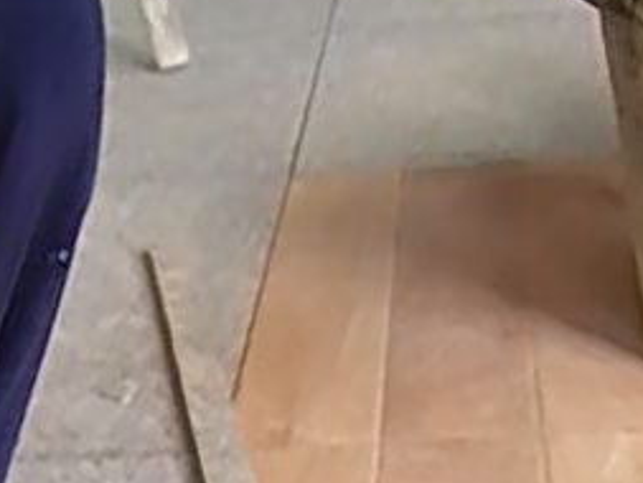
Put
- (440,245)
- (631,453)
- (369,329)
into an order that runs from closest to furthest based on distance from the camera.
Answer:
1. (631,453)
2. (369,329)
3. (440,245)

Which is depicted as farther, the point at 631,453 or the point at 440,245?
the point at 440,245

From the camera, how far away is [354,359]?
3.819ft

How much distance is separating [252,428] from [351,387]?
75mm

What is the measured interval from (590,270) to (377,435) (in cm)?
24.4

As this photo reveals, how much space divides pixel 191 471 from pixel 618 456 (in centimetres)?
25.1

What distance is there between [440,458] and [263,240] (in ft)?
1.292

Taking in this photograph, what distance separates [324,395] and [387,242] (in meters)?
0.265

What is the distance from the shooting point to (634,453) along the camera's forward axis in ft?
3.251

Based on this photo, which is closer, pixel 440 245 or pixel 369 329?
pixel 369 329

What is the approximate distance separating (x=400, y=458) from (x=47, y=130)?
61.8 centimetres

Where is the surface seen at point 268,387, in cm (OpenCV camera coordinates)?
(-3.5, 9.6, 114.0)

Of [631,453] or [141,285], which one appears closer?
[631,453]

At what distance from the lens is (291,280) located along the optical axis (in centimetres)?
129.9

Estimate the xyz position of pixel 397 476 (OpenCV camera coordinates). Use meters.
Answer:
(0.045, 0.138, 1.013)

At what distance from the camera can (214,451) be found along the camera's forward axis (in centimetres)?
103.8

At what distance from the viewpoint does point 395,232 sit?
1377 millimetres

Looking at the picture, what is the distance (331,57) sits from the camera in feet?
6.042

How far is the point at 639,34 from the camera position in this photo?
0.984 metres

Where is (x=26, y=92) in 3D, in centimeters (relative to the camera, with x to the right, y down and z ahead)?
(-7.2, -3.7, 43.0)

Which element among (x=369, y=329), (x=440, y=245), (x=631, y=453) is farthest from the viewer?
(x=440, y=245)

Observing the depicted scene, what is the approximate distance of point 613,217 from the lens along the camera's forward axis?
126.3 centimetres

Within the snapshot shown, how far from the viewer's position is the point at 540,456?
3.302 feet
